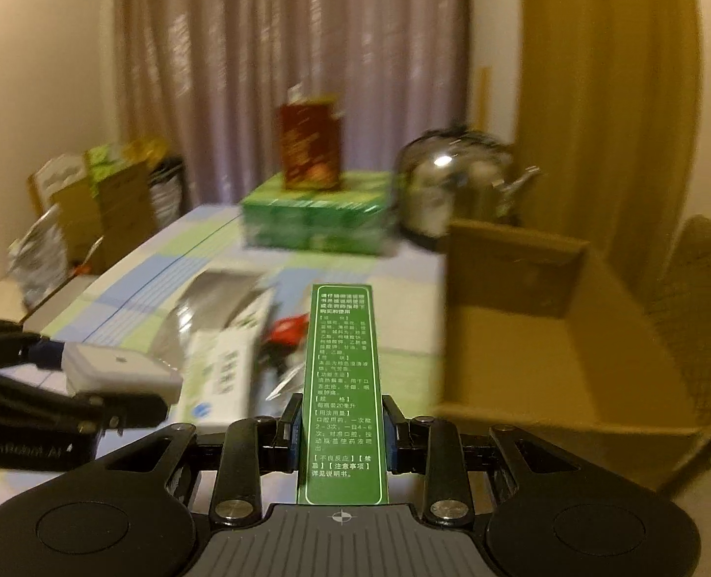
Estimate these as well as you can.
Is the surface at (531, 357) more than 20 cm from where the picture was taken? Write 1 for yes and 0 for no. 1
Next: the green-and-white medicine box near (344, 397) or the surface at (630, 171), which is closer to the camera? The green-and-white medicine box near (344, 397).
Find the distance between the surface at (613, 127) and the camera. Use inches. Approximately 23.8 in.
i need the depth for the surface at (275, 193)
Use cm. Approximately 65.8 cm.
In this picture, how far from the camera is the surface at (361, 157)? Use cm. Approximately 158.6 cm.
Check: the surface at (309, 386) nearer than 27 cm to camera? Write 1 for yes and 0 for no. 1
